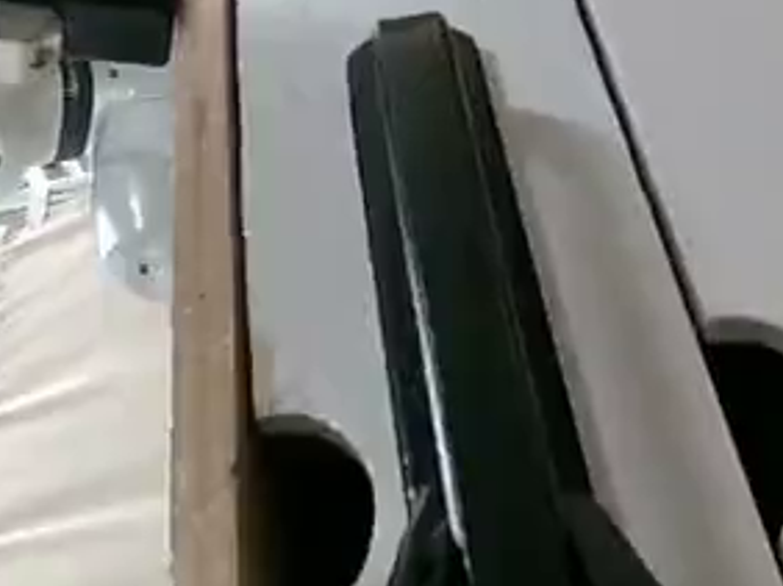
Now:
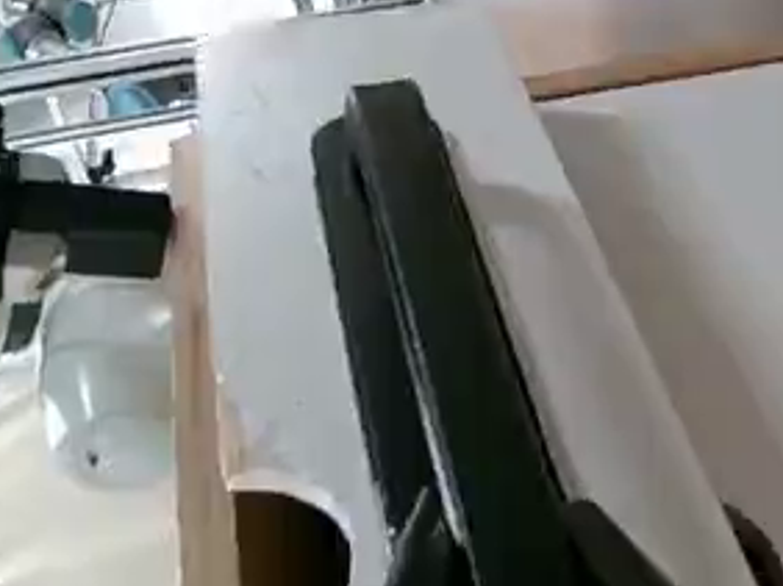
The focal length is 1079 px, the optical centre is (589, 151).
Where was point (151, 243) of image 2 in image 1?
[156, 23]
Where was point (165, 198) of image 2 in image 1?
out of view
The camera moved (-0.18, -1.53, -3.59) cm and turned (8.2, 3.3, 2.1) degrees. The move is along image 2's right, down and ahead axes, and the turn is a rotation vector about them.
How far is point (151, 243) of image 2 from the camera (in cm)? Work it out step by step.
Match in image 1: (156, 23)
Lens distortion: small
With the camera's turn undone = (156, 23) rotated by (-8.2, -3.3, -2.1) degrees = (83, 194)
Shift in x = 83 - 151 = -68 px
Pixels from centre = 83 - 589 = -506 px
Depth = (focal length * move right - pixels from centre * move ahead) / shift = (1079 * (-0.18) - (-506) * (-3.59)) / (-68) = (-194.22 - 1816.54) / (-68) = -2010.76 / (-68) = 29.6 cm
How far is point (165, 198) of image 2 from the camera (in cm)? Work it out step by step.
Match in image 1: out of view, so can't triangulate
Depth by eye: about 30.7 cm
